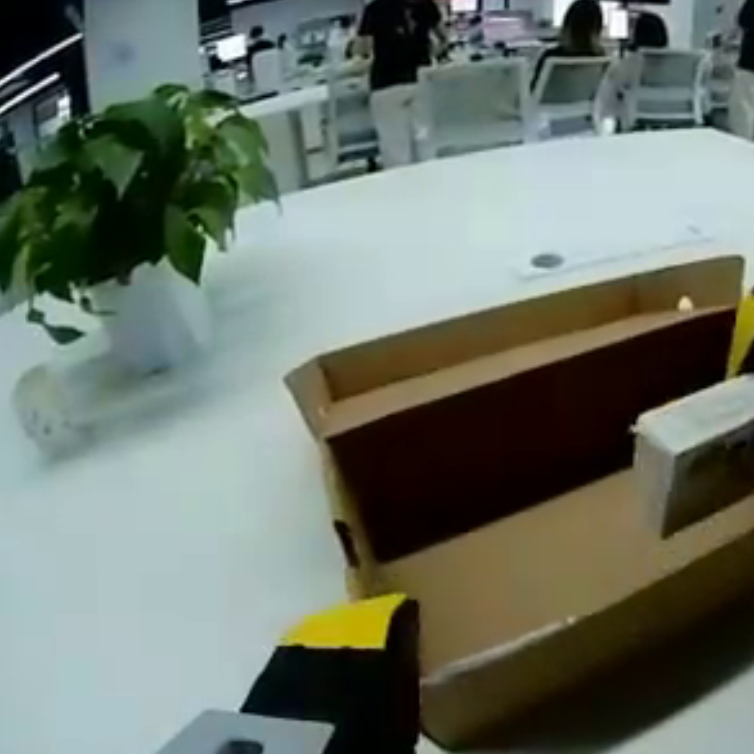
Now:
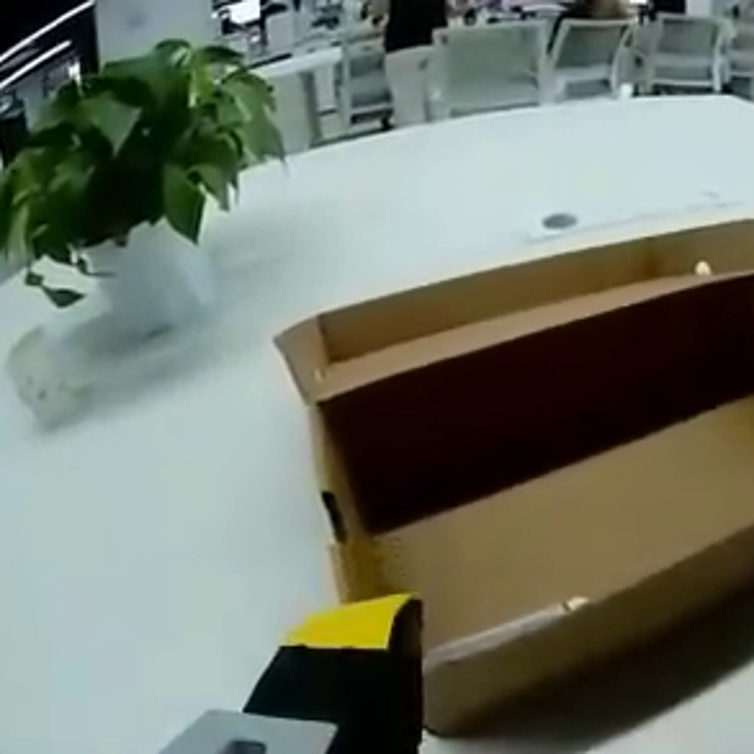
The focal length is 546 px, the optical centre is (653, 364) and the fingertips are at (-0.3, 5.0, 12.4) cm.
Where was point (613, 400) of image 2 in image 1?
[603, 431]
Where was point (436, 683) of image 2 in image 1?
[438, 697]
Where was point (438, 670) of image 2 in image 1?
[441, 685]
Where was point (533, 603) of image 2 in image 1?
[533, 623]
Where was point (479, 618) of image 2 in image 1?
[483, 640]
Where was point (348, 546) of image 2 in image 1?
[360, 573]
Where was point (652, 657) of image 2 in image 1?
[646, 671]
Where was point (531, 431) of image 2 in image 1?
[527, 462]
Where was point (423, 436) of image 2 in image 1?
[427, 468]
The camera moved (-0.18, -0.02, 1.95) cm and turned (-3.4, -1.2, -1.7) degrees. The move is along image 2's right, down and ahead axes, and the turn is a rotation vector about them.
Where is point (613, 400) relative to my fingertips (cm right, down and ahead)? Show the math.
Match in image 1: (603, 431)
Lens distortion: small
Without the rotation = (603, 431) rotated by (3.4, 1.2, 1.7) degrees = (613, 397)
Shift in y = 397 − 400 = -3 px, too small to triangulate
Depth ≈ 34.2 cm
Right of the camera = (x − centre x) × depth / focal length = (613 − 653) × 34.2 / 546 = -2.5 cm
Down from the camera = (y − centre y) × depth / focal length = (400 − 364) × 34.2 / 546 = 2.3 cm
From the fingertips = (right, down, depth) − fingertips = (-2.5, 2.3, 34.2) − (-0.3, 5.0, 12.4) = (-2.2, -2.7, 21.8) cm
If I closed now, would that point be between the fingertips? no
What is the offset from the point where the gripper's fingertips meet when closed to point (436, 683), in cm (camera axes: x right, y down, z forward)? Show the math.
Match in image 1: (438, 697)
Lens distortion: too large to triangulate
Depth ≈ 15.8 cm
Right of the camera ≈ -7.7 cm
Down from the camera ≈ 11.3 cm
From the fingertips = (right, down, depth) − fingertips = (-7.7, 11.3, 15.8) − (-0.3, 5.0, 12.4) = (-7.4, 6.3, 3.4) cm
If I closed now, would that point be between the fingertips? no
